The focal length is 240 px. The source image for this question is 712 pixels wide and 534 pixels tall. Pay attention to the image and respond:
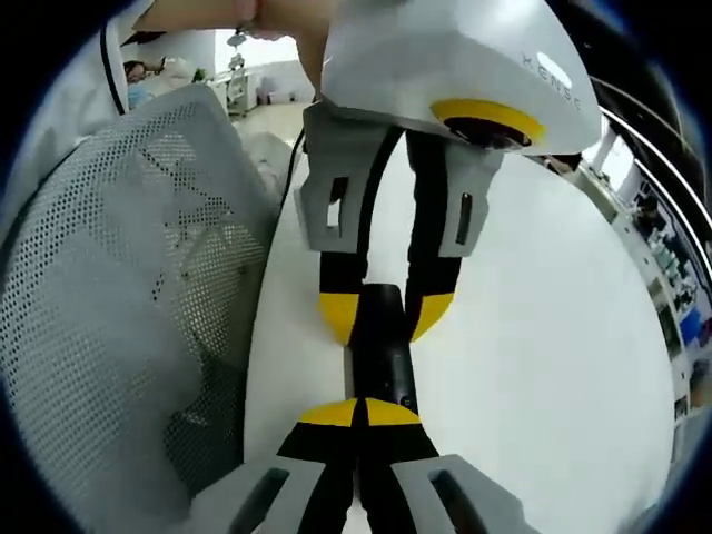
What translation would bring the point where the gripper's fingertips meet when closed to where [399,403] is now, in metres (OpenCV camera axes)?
(0.015, 0.019, 0.004)

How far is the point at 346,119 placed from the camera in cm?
7.7

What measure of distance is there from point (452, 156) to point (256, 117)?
3304 millimetres

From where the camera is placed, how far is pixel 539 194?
0.396m

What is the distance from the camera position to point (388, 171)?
0.994 ft

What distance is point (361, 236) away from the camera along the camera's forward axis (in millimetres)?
112

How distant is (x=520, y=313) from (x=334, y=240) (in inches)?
7.89

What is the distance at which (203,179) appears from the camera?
144mm

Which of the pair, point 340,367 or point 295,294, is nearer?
point 340,367

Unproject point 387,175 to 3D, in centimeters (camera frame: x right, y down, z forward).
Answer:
(4.2, -14.8, 29.6)

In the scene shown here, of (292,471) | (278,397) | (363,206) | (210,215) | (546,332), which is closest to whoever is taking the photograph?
(292,471)

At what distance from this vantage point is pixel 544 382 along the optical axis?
0.505 feet

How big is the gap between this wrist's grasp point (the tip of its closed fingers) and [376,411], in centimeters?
3.6

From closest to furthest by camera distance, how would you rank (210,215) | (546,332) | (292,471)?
(292,471)
(210,215)
(546,332)

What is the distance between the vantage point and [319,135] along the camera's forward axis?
0.081m

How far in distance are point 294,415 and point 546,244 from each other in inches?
15.64

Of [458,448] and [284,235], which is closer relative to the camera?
[458,448]

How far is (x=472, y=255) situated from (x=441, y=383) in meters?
0.143

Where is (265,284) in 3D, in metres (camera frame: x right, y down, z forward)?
(-0.073, 0.001, 0.178)

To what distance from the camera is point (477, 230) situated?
11.2cm

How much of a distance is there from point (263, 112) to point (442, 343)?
138.46 inches

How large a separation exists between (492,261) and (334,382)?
205 millimetres

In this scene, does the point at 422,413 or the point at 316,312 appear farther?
the point at 316,312

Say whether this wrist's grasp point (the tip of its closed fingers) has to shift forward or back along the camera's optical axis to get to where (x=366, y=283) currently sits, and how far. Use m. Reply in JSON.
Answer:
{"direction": "forward", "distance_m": 0.063}

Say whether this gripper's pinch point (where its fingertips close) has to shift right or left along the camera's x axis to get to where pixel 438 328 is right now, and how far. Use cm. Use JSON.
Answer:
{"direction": "right", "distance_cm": 5.3}

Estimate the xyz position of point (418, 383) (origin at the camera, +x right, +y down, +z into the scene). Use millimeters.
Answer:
(43, 69, 149)

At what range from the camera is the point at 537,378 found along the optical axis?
156 mm
